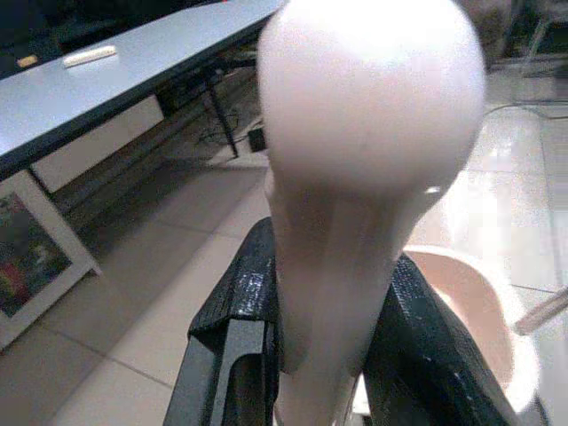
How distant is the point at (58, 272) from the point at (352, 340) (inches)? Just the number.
51.0
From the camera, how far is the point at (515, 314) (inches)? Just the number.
17.2
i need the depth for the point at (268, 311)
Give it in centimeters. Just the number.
6.2
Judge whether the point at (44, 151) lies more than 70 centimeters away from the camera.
Nope
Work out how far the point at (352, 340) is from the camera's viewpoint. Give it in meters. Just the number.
0.064
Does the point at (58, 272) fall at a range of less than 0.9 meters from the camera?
Nope
